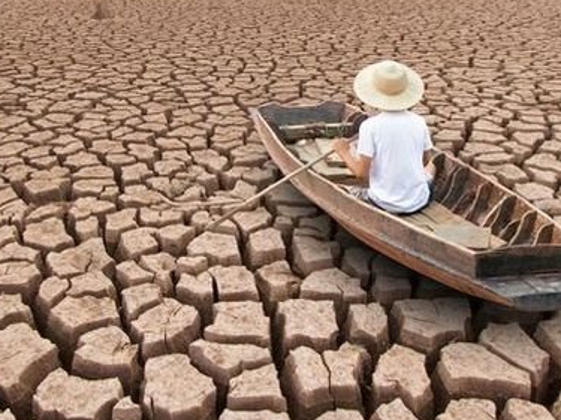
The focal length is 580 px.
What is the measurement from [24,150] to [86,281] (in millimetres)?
2007

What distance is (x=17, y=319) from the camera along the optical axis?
2.62 metres

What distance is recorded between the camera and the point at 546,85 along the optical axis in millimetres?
6402

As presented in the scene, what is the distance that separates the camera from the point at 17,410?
2.22m

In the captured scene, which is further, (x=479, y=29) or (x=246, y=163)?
(x=479, y=29)

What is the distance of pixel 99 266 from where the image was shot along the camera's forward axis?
3.04m

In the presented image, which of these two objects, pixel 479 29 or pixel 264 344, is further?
pixel 479 29

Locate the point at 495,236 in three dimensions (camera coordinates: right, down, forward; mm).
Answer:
(1112, 136, 3052)

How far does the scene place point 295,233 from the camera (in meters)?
3.39

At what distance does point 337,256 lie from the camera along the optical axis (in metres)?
3.22

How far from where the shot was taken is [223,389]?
234 cm

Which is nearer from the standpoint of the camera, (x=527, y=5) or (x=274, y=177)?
(x=274, y=177)

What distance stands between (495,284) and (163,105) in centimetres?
393

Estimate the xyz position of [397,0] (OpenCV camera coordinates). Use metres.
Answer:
(2.58, -4.66, 12.78)

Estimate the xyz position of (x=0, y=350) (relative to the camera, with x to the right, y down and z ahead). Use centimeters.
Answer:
(-119, 59, 242)

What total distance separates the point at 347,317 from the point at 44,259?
1.67 metres

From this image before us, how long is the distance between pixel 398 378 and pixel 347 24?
853 centimetres

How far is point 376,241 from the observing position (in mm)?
2809

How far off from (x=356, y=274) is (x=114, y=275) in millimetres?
1267

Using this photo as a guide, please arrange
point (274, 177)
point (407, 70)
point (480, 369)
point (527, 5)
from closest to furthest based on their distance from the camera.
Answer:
point (480, 369) < point (407, 70) < point (274, 177) < point (527, 5)

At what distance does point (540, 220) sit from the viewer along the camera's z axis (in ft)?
9.19

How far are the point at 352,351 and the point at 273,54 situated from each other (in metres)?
5.91

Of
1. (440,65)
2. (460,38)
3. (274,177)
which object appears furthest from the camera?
(460,38)
